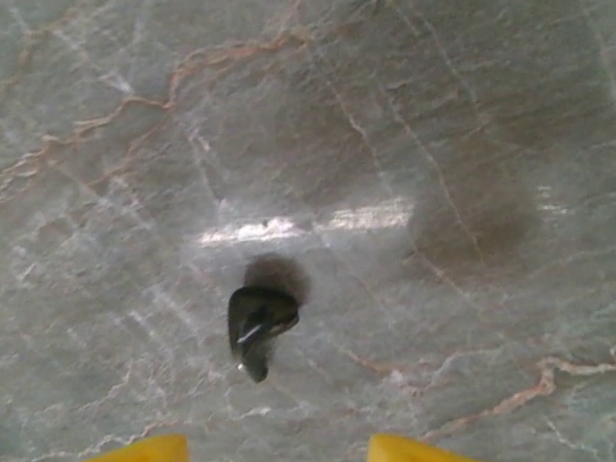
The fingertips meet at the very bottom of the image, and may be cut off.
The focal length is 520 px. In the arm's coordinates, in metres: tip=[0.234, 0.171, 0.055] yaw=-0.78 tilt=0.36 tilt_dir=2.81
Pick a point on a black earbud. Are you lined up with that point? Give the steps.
Black earbud: at (261, 324)
Where the gripper would land: (330, 323)
Offset right in the picture ≈ -0.013 m
Offset up in the picture ≈ 0.005 m
Picture right, in the arm's axes = (cos(yaw), sin(yaw)) = (cos(-0.78), sin(-0.78)) = (0.711, -0.703)
Picture up, in the arm's axes = (-sin(yaw), cos(yaw)) = (0.703, 0.711)
Move = offset right · picture right + offset up · picture up = -0.013 · (0.711, -0.703) + 0.005 · (0.703, 0.711) = (-0.006, 0.013) m
New position = tip + move = (0.234, 0.171) + (-0.006, 0.013) = (0.228, 0.184) m
Distance to move = √((-0.006)² + 0.013²) = 0.014 m
Lined up (within 0.02 m)? 0.014 < 0.02, so yes
